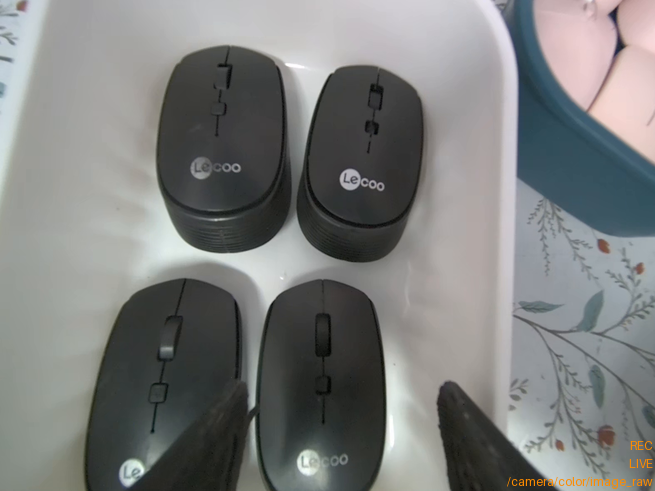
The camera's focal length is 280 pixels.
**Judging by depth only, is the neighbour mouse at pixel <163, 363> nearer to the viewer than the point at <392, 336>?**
Yes

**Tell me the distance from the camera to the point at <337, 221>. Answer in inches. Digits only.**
5.2

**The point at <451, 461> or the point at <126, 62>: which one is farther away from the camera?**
point at <126, 62>

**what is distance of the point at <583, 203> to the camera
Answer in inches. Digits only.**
5.8

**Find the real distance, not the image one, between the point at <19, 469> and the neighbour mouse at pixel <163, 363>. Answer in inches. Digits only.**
1.8

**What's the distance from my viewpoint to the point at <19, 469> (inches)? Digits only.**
3.9

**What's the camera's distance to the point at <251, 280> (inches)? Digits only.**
6.1

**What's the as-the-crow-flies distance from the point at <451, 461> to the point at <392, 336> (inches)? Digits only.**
3.0

